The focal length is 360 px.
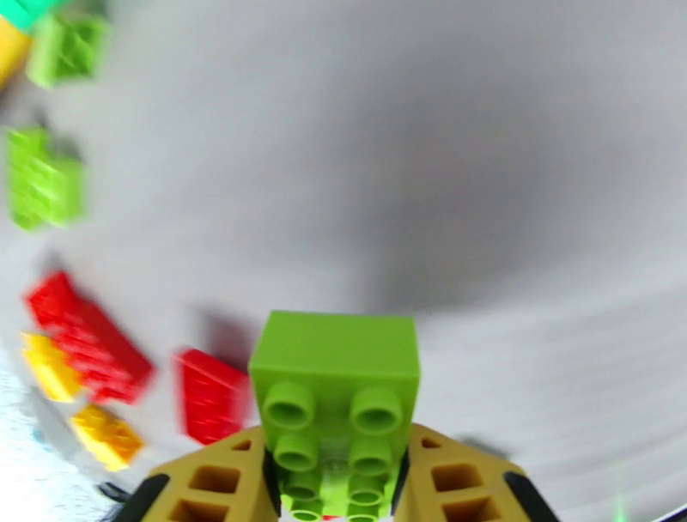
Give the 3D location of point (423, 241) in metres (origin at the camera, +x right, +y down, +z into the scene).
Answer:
(0.026, -0.007, 0.111)

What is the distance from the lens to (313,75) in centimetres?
10.0

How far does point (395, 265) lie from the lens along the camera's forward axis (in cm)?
11.7

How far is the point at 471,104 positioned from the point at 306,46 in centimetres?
5.3

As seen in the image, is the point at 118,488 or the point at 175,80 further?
the point at 118,488

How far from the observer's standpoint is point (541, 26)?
2.86 inches

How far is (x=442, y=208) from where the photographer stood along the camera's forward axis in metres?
0.105

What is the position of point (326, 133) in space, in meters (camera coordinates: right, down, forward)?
(-0.004, -0.040, 0.106)

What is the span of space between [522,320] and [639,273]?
48 mm

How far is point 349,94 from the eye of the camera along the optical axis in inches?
3.92

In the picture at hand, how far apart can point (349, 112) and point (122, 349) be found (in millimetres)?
179

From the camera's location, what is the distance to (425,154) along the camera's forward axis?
100 mm

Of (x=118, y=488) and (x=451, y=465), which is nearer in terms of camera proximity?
(x=451, y=465)

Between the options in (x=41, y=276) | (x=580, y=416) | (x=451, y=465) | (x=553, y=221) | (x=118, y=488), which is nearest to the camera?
(x=451, y=465)

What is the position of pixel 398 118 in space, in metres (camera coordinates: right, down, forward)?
(0.017, -0.042, 0.098)

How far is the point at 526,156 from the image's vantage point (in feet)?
0.298

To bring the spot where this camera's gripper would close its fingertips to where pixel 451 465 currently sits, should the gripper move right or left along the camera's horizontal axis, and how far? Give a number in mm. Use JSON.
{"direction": "right", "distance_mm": 22}

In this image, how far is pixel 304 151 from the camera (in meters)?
0.111

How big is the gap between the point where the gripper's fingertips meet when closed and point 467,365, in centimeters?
5.7

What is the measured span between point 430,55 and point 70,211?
177 millimetres

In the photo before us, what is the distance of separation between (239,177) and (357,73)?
5.4 cm

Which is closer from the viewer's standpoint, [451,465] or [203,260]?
[451,465]

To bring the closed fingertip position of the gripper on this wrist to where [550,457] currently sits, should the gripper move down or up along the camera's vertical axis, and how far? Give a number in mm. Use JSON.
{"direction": "down", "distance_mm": 43}

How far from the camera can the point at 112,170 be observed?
14.0 centimetres

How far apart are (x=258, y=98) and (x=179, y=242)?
0.070m

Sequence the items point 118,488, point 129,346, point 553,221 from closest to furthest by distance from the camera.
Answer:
1. point 553,221
2. point 129,346
3. point 118,488

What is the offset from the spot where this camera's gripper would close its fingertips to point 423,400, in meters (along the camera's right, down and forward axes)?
(0.031, 0.006, 0.046)
